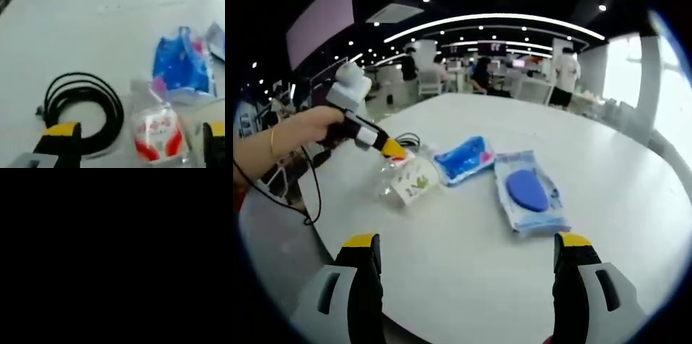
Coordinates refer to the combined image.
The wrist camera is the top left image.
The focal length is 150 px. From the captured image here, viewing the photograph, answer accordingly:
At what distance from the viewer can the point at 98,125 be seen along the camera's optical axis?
0.195 meters

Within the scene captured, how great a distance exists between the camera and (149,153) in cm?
12.0

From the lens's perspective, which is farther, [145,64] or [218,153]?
[145,64]

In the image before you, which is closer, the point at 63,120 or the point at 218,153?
the point at 218,153

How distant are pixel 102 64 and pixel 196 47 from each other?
0.175 meters

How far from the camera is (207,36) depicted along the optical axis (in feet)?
0.796

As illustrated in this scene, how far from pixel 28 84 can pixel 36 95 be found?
1.50 inches

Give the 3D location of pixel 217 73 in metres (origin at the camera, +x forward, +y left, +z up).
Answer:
(0.213, -0.186, 0.012)

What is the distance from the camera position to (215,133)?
0.075 metres

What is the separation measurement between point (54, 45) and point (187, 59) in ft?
0.885

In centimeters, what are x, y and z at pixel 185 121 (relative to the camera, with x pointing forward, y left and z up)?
(13.7, -7.4, -4.2)

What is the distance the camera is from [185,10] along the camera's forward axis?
337 millimetres

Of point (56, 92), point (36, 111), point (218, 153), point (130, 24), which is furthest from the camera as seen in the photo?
point (130, 24)

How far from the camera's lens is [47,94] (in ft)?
0.642

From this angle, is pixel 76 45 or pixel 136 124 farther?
pixel 76 45

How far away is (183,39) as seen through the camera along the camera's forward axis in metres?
0.202

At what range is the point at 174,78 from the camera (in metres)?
0.206

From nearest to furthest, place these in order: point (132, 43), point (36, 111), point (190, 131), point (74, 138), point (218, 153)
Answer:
point (218, 153) → point (74, 138) → point (190, 131) → point (36, 111) → point (132, 43)

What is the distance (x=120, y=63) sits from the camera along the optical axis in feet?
0.821

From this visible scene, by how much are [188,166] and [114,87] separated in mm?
157

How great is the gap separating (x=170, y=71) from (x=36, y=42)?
0.307 m

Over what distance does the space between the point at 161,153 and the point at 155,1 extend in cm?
41.8

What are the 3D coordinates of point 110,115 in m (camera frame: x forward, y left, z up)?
(0.189, 0.003, -0.041)
